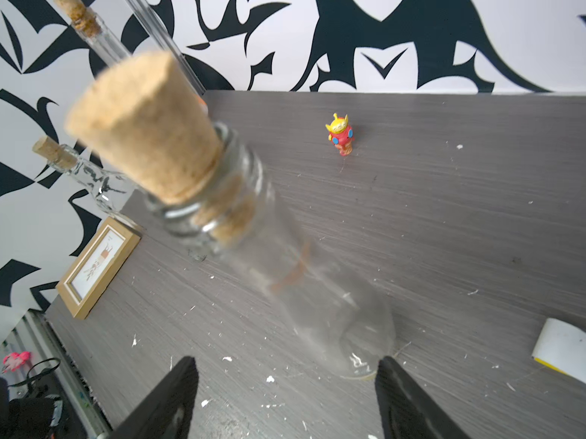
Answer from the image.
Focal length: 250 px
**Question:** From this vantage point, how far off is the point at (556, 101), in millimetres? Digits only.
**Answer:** 367

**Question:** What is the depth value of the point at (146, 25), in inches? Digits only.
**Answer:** 26.2

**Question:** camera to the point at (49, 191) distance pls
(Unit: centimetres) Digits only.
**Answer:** 60.1

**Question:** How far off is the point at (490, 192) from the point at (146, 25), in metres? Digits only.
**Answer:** 0.848

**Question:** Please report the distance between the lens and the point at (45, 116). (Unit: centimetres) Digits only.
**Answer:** 56.5

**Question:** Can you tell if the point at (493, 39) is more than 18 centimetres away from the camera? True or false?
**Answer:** true

